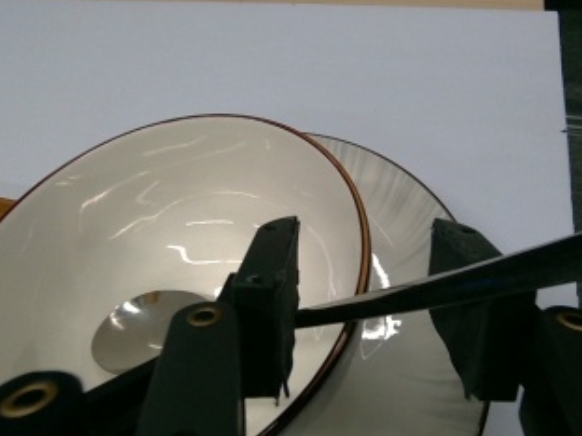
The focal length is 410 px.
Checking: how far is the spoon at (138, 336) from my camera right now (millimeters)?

150

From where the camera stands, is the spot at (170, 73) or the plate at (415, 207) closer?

plate at (415, 207)

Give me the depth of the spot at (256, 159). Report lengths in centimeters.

13.6

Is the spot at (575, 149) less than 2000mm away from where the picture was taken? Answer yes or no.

Yes

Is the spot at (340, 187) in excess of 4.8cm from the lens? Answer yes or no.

Yes

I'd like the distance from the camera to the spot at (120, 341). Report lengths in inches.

5.8

